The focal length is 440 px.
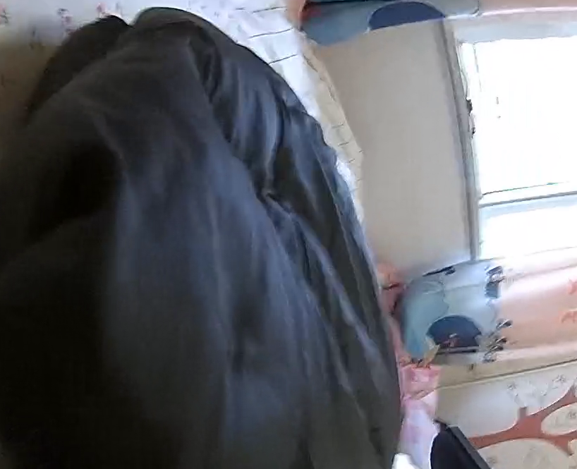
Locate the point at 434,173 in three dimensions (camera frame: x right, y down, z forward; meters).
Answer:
(0.478, -0.214, 1.378)

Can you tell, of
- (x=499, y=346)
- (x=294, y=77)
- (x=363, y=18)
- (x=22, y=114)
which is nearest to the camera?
(x=22, y=114)

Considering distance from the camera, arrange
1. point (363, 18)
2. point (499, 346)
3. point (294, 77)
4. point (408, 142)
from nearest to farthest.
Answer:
point (294, 77), point (363, 18), point (408, 142), point (499, 346)

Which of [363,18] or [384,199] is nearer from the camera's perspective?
[363,18]

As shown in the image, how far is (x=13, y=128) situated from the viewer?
124mm

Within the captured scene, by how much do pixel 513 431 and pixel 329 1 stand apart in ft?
6.06

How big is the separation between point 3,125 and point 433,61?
4.116ft

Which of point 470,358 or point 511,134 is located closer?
point 511,134

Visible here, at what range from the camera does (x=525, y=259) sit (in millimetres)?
1464

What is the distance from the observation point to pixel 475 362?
1.74m

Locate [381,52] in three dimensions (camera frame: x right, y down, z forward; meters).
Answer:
(0.267, -0.529, 1.155)

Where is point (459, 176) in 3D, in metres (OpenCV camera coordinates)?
(0.569, -0.210, 1.375)

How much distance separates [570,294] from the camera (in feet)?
4.76

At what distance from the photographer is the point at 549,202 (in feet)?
4.88

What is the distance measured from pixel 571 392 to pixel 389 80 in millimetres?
1649

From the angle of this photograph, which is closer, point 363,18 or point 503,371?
point 363,18

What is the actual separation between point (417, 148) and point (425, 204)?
214 millimetres

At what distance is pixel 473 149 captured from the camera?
130.6cm

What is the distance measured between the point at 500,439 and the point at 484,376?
0.34 m

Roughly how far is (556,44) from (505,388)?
5.068ft

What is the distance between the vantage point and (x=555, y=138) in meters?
1.40

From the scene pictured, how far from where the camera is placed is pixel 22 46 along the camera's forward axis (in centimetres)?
12.9

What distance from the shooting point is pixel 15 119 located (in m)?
0.12
